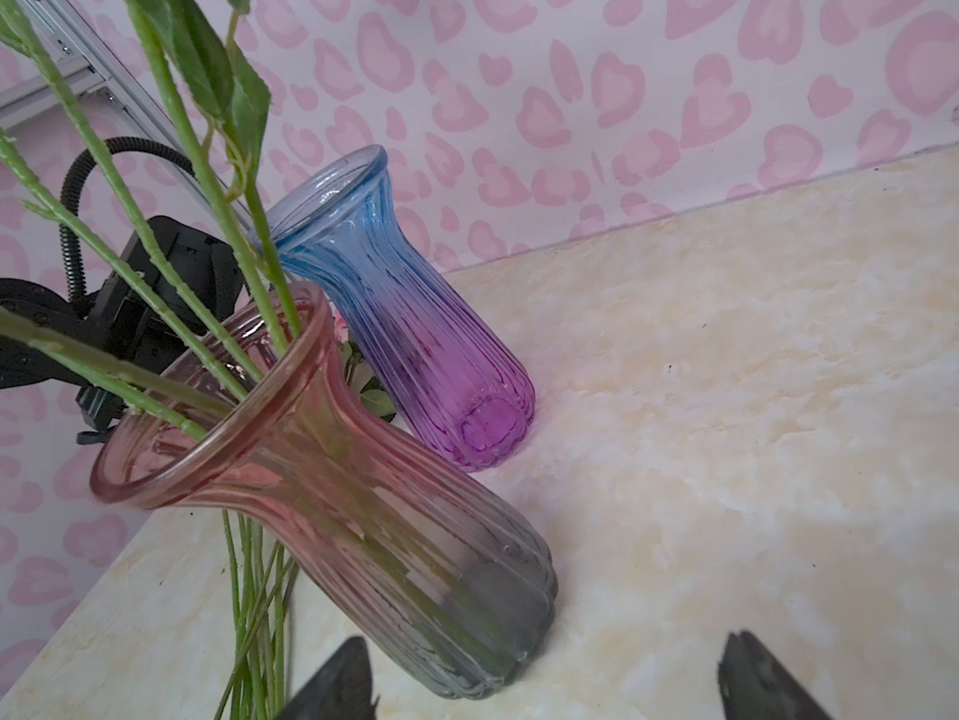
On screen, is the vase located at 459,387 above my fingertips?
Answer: yes
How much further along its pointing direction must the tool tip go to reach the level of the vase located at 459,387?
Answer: ~26.5 centimeters
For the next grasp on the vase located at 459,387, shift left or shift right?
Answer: left
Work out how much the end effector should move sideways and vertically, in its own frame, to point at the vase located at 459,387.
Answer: 6.6 centimeters left / 7.8 centimeters down
